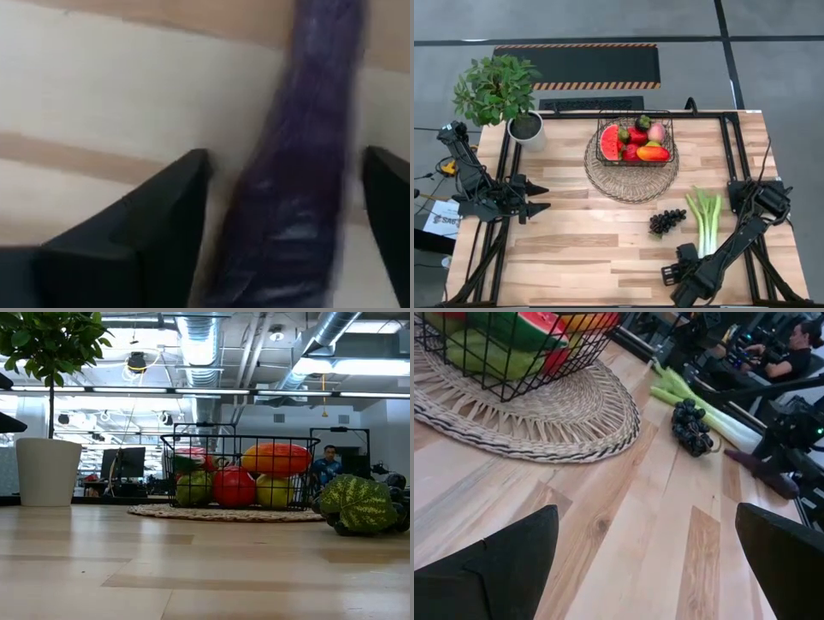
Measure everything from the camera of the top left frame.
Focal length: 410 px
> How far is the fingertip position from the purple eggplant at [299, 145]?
1.8 cm
